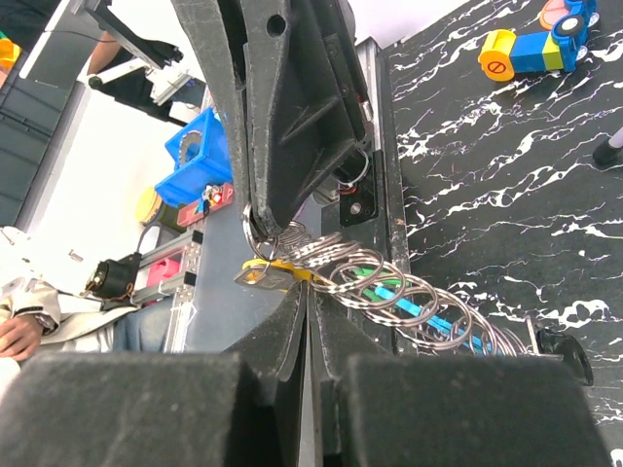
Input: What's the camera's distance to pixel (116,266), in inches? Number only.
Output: 41.5
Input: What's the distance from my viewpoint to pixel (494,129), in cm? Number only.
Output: 51.6
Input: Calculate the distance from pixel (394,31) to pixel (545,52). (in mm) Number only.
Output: 362
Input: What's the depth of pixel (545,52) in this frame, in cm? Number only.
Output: 45.7
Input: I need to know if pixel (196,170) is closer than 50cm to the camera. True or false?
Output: False
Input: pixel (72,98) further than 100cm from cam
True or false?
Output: True
